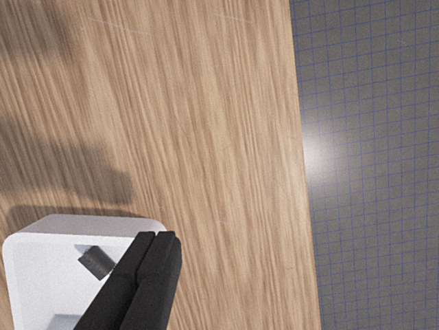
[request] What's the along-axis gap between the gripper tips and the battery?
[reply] 39 mm
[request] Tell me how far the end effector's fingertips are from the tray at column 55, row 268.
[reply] 124 mm
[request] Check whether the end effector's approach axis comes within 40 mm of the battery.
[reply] nope
